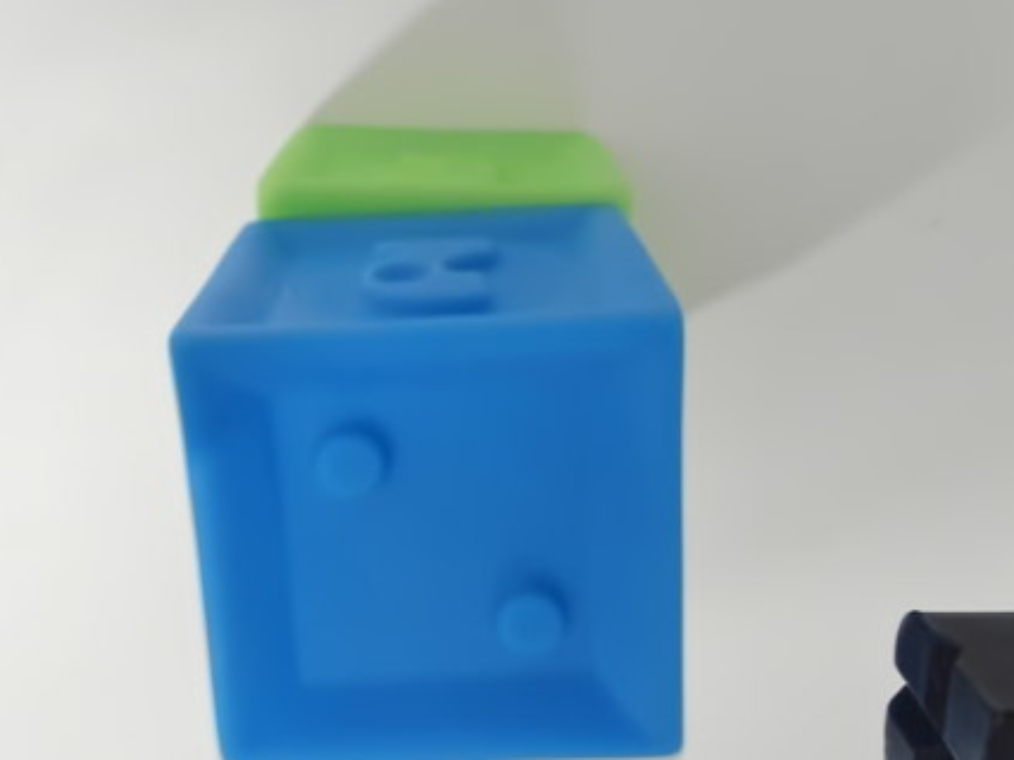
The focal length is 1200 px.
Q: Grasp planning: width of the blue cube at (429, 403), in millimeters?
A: 52 millimeters.
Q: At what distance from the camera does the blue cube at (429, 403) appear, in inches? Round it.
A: 5 inches.
